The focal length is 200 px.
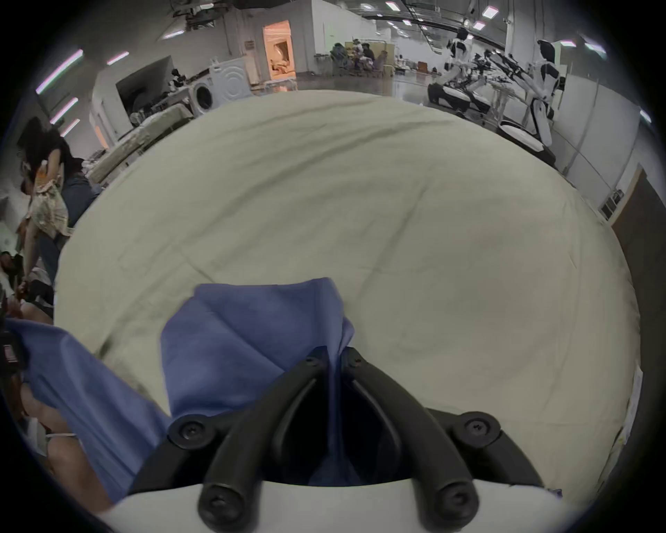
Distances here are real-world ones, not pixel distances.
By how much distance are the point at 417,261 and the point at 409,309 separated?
42 millimetres

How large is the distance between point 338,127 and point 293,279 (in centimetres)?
31.3

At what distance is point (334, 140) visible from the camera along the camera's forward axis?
26.8cm

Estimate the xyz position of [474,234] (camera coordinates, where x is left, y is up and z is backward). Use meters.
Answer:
(-0.141, 0.032, -0.163)

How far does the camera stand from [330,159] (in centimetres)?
23.4

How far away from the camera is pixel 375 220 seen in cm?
17.4

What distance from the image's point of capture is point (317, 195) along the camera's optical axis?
194mm

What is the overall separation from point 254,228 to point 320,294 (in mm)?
106

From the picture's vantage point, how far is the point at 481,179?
8.61 inches

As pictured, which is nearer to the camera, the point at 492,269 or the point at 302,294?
the point at 302,294

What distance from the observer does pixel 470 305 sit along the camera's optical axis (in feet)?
0.414

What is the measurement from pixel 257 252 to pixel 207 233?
7.2cm

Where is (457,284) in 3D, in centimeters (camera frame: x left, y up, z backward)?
(-9.9, -1.4, -13.7)

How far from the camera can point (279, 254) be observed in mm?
158

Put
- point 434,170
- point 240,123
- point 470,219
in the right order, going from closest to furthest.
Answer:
point 470,219 < point 434,170 < point 240,123

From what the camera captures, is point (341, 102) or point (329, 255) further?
point (341, 102)

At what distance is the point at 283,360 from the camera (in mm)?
97

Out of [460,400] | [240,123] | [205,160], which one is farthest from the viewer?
[240,123]

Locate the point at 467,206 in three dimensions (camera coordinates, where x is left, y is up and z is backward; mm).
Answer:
(-153, 68, -184)

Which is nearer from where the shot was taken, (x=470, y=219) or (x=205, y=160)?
(x=470, y=219)

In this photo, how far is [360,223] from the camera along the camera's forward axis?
172mm

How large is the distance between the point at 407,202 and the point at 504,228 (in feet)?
0.410

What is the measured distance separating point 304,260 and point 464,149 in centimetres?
36.6
